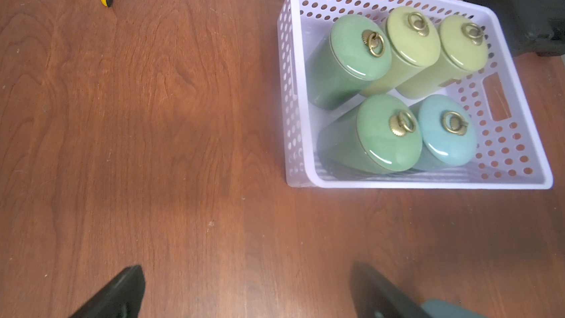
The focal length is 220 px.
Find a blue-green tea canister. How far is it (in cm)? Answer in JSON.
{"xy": [447, 130], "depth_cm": 24.0}
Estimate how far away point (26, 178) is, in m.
0.222
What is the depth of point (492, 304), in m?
0.307
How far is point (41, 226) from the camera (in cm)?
21.6
